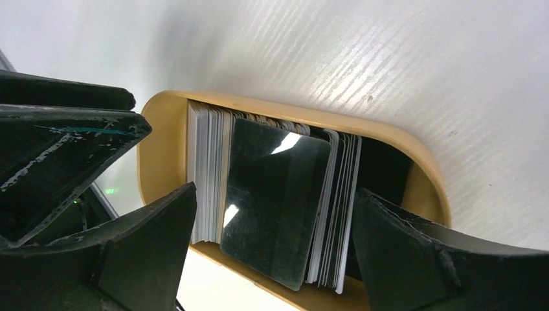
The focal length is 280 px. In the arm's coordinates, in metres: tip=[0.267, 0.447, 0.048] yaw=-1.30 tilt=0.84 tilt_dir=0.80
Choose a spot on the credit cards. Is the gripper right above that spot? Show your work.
Credit cards: pixel (275, 201)
Spot straight below the gripper: (270, 188)
Gap right in the picture ≈ 0.004 m
Gap up in the picture ≈ -0.006 m
Picture right, in the arm's axes = (cos(yaw), sin(yaw)) = (cos(-1.30), sin(-1.30)) = (0.267, -0.964)
Picture up, in the arm's axes = (-sin(yaw), cos(yaw)) = (0.964, 0.267)
Move = gap right × picture right + gap up × picture up = 0.004 × (0.267, -0.964) + (-0.006) × (0.964, 0.267) = (-0.005, -0.005) m
Goal = tip + move = (0.267, 0.447) + (-0.005, -0.005) = (0.262, 0.442) m
Length of the move = √((-0.005)² + (-0.005)²) = 0.007 m
Lined up (within 0.02 m)? 0.007 < 0.02, so yes
